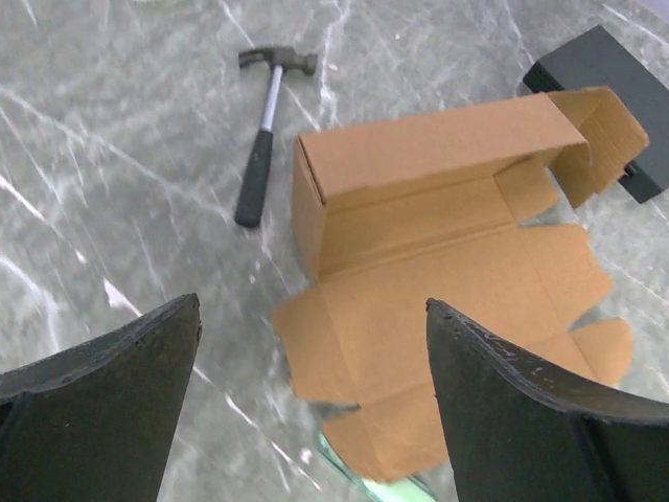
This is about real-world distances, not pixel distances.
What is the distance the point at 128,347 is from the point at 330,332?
22.1 cm

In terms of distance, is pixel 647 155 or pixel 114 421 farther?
pixel 647 155

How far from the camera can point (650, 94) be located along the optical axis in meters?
0.419

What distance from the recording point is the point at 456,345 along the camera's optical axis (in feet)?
0.368

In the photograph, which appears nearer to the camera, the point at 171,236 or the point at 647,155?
the point at 171,236

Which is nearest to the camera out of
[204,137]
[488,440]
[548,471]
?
[548,471]

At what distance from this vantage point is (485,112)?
0.290 meters

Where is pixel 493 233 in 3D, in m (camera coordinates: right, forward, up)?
(0.128, 0.365, 0.014)

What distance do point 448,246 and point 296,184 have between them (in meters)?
0.138

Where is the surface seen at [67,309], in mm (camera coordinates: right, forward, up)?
(-175, 292, -38)

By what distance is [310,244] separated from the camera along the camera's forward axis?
295 millimetres

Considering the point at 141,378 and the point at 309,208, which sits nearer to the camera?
the point at 141,378

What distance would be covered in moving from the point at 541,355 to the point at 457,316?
250mm

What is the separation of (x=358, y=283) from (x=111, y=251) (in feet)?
0.573

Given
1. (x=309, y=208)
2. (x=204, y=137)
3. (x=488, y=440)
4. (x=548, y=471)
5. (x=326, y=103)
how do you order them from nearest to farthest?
(x=548, y=471) → (x=488, y=440) → (x=309, y=208) → (x=204, y=137) → (x=326, y=103)

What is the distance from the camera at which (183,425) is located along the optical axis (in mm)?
279

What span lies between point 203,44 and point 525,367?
390mm

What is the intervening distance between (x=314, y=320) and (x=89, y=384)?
0.233 meters

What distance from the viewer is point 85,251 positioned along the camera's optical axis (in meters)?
0.307

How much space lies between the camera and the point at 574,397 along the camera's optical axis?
0.071 m

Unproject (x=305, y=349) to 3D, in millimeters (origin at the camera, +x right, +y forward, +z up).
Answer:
(-19, 297, -65)

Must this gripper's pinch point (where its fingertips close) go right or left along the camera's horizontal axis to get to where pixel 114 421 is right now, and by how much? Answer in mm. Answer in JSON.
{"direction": "left", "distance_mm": 37}

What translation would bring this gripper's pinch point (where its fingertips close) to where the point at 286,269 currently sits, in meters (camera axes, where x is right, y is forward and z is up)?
(-0.027, 0.178, 0.005)

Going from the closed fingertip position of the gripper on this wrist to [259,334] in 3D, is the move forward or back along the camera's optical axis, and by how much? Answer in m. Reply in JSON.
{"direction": "forward", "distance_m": 0.158}

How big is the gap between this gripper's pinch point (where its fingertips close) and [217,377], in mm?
171

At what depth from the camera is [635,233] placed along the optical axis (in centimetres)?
39.0

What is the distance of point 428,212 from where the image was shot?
361 millimetres
